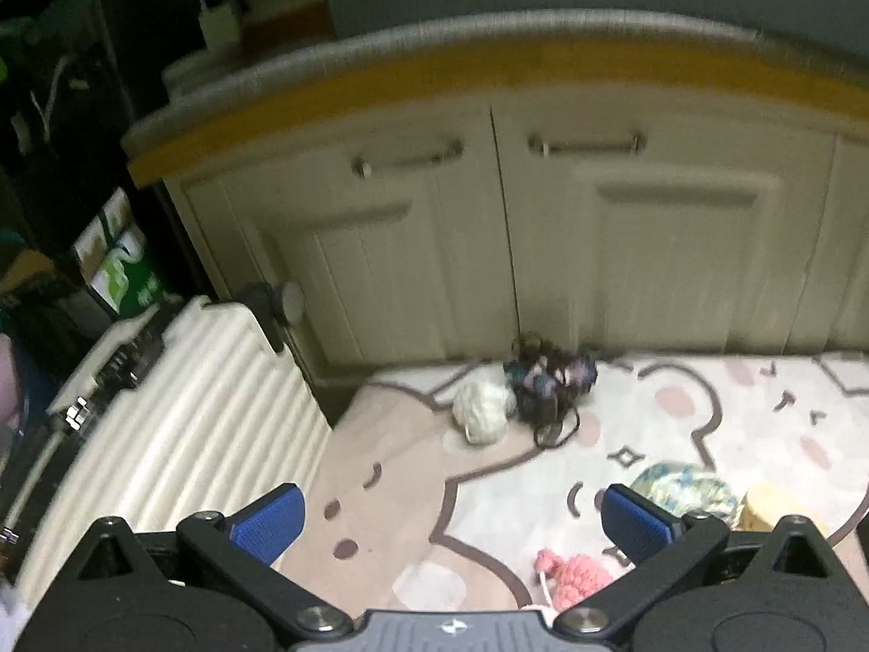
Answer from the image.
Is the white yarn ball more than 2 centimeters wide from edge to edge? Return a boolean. True
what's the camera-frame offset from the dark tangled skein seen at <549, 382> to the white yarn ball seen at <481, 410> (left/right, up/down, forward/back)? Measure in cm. 6.8 left, 2.7 down, 0.4 back
